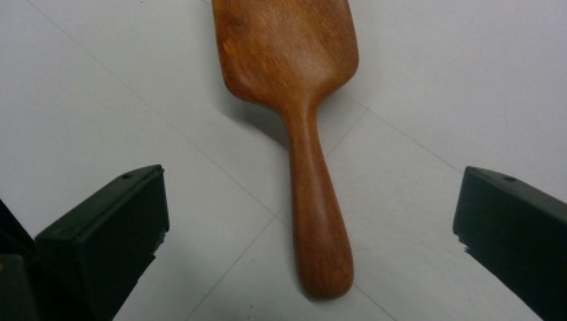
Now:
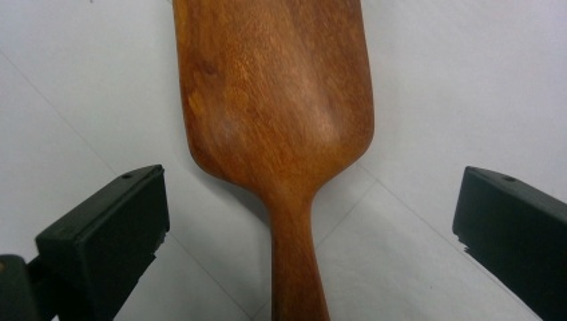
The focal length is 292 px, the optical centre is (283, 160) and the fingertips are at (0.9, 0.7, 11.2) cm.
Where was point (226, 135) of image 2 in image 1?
[252, 65]
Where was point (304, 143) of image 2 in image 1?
[308, 66]
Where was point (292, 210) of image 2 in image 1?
[302, 114]
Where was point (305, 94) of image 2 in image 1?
[306, 32]
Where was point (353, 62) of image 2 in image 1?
[339, 12]
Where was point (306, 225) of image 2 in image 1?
[314, 127]
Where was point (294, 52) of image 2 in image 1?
[297, 6]
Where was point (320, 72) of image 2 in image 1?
[316, 18]
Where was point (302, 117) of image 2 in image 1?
[306, 47]
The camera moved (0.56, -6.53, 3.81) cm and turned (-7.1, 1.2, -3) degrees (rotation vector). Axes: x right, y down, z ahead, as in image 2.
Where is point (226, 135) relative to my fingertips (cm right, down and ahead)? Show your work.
In image 1: (252, 65)
Lens distortion: small
Without the rotation = (252, 65) rotated by (7.1, -1.2, 3) degrees = (250, 21)
Disparity in y = 21 − 135 = -114 px
Pixels from centre = 21 − 160 = -139 px
Depth = (focal length × move down − pixels from centre × move ahead) ÷ disparity = (292 × (-6.53) − (-139) × 3.81) ÷ (-114) = (-1906.76 − (-529.59)) ÷ (-114) = -1377.17 ÷ (-114) = 12.1 cm
Right of the camera = (x − centre x) × depth ÷ focal length = (226 − 283) × 12.1 ÷ 292 = -2.4 cm
Down from the camera = (y − centre y) × depth ÷ focal length = (135 − 160) × 12.1 ÷ 292 = -1.0 cm
Offset = (right, down, depth) − fingertips = (-2.4, -1.0, 12.1) − (0.9, 0.7, 11.2) = (-3.3, -1.7, 0.9) cm
Between the fingers? maybe
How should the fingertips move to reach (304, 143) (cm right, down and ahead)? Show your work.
In image 1: (308, 66)
Lens distortion: small
Without the rotation = (308, 66) rotated by (7.1, -1.2, 3) degrees = (309, 26)
Disparity in y = 26 − 143 = -117 px
Pixels from centre = 26 − 160 = -134 px
Depth = (focal length × move down − pixels from centre × move ahead) ÷ disparity = (292 × (-6.53) − (-134) × 3.81) ÷ (-117) = (-1906.76 − (-510.54)) ÷ (-117) = -1396.22 ÷ (-117) = 11.9 cm
Right of the camera = (x − centre x) × depth ÷ focal length = (304 − 283) × 11.9 ÷ 292 = 0.9 cm
Down from the camera = (y − centre y) × depth ÷ focal length = (143 − 160) × 11.9 ÷ 292 = -0.7 cm
Offset = (right, down, depth) − fingertips = (0.9, -0.7, 11.9) − (0.9, 0.7, 11.2) = (0.0, -1.4, 0.7) cm
Between the fingers? maybe
